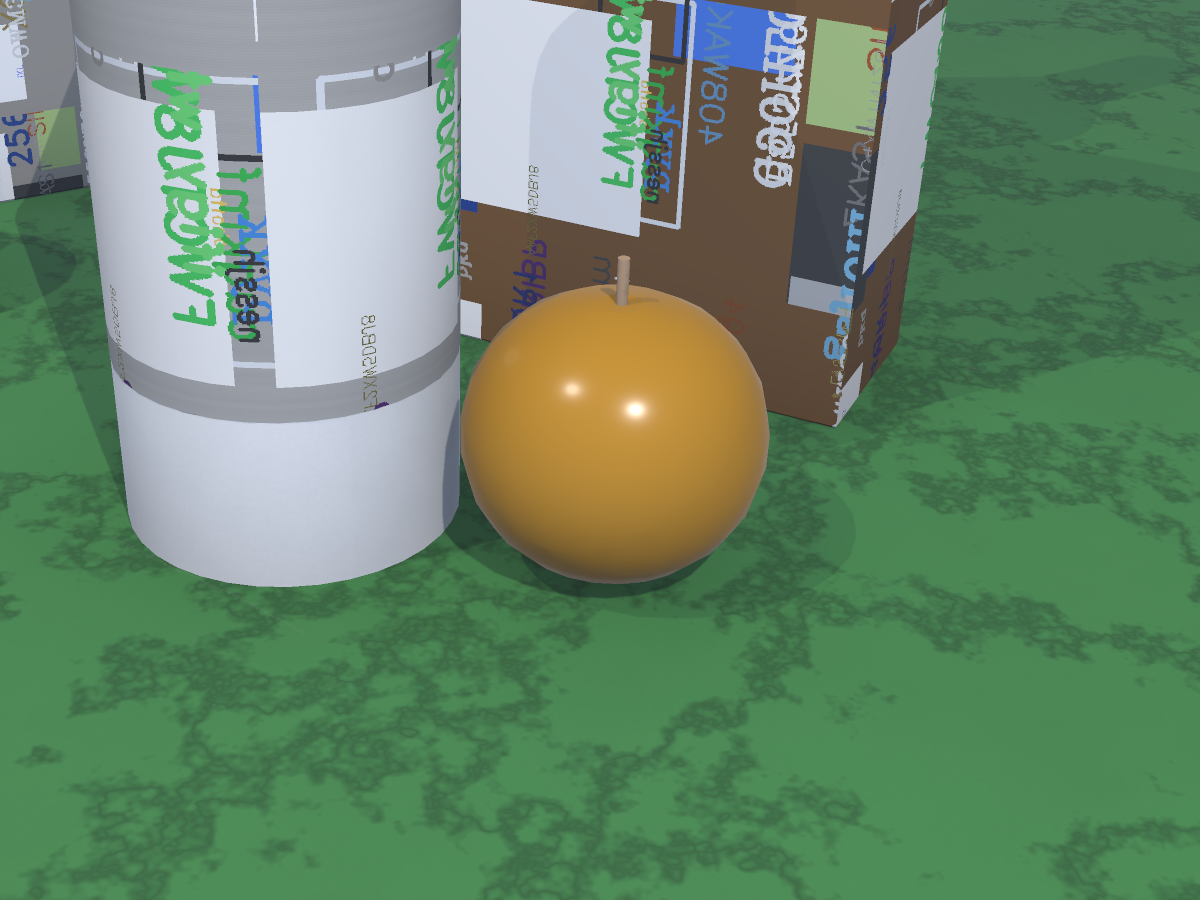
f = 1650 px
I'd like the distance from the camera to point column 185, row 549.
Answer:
0.354 m.
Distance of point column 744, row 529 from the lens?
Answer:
0.381 m.
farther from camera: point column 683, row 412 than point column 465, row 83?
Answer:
No.
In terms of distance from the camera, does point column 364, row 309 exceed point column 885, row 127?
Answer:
No.
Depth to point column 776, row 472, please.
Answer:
0.405 m.
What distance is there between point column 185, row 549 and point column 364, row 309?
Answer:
0.070 m.
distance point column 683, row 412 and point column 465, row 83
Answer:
0.143 m.
